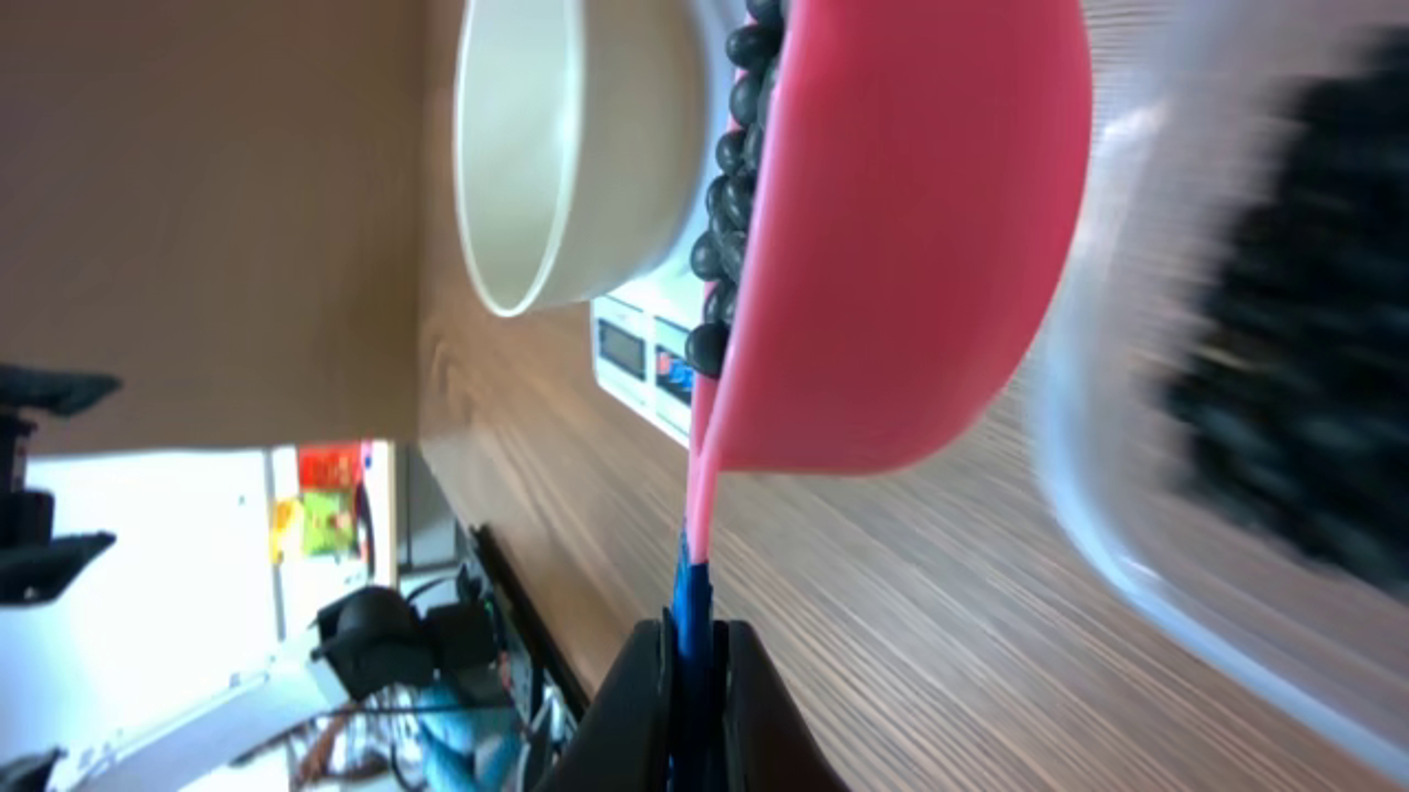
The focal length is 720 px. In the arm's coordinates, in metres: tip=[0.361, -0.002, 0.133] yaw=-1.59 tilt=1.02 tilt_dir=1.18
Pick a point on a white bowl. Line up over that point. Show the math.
White bowl: pixel (580, 75)
Where the gripper would land: (1198, 499)
Offset right in the image ≈ -0.148 m
Offset up in the image ≈ 0.122 m
Image right, in the arm's axes = (cos(yaw), sin(yaw)) = (cos(-1.59), sin(-1.59)) = (-0.019, -1.000)
Image up, in the arm's axes = (-sin(yaw), cos(yaw)) = (1.000, -0.019)
Move = offset right · image right + offset up · image up = -0.148 · (-0.019, -1.000) + 0.122 · (1.000, -0.019) = (0.125, 0.146) m
Goal = tip + move = (0.361, -0.002) + (0.125, 0.146) = (0.486, 0.144) m
Length of the move = √(0.125² + 0.146²) = 0.192 m
Already lined up (within 0.02 m)? 0.192 ≥ 0.02, so no
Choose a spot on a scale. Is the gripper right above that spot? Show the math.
Scale: pixel (648, 311)
Where the gripper would land: (1198, 499)
Offset right in the image ≈ -0.254 m
Offset up in the image ≈ 0.046 m
Image right, in the arm's axes = (cos(yaw), sin(yaw)) = (cos(-1.59), sin(-1.59)) = (-0.019, -1.000)
Image up, in the arm's axes = (-sin(yaw), cos(yaw)) = (1.000, -0.019)
Move = offset right · image right + offset up · image up = -0.254 · (-0.019, -1.000) + 0.046 · (1.000, -0.019) = (0.051, 0.253) m
Goal = tip + move = (0.361, -0.002) + (0.051, 0.253) = (0.412, 0.251) m
Length of the move = √(0.051² + 0.253²) = 0.258 m
Lined up (within 0.02 m)? 0.258 ≥ 0.02, so no
